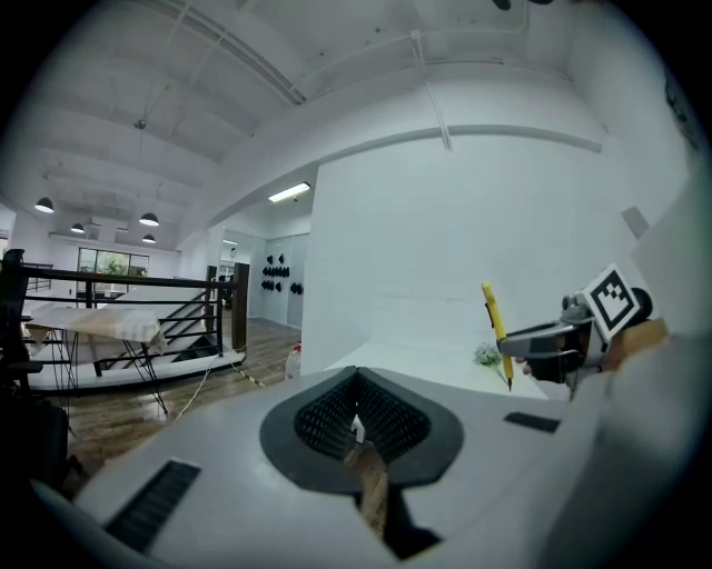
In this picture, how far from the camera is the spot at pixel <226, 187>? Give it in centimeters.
about 233.3 cm

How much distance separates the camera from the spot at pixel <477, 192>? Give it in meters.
about 0.781 m

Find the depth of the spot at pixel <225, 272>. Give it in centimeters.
about 411.3 cm

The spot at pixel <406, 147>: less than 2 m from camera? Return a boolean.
true

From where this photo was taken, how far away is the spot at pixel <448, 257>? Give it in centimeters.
about 85.3 cm

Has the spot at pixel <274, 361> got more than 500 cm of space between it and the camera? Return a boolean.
false

